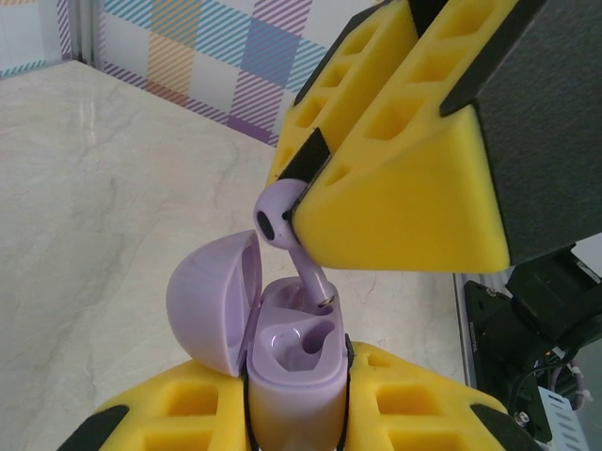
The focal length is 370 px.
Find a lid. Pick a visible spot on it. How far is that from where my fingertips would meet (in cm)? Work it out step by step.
Where the fingertips would meet: at (298, 366), depth: about 9.3 cm
Lid: at (213, 288), depth: about 6.9 cm
Ahead = object depth - fingertip depth = 6.9 - 9.3 = -2.4 cm
Right of the fingertips: about -1.6 cm
Down from the fingertips: about -2.4 cm
Distance = sqrt(ahead^2 + right^2 + down^2) = sqrt((-2.4)^2 + (-1.6)^2 + (-2.4)^2) = 3.8 cm
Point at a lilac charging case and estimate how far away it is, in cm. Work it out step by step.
Pixel: (289, 338)
Edge pixels: (200, 248), (342, 429)
Size in pixels = sqrt((342 - 200)^2 + (429 - 248)^2) = 230 px
True size: about 4.7 cm
Depth = focal length * true size / size in pixels = 370 * 4.7 / 230 = 7.6 cm
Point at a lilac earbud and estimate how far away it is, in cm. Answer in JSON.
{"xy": [275, 204], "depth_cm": 7.7}
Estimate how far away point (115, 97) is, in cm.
59.2
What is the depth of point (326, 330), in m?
0.083
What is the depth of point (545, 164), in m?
0.064
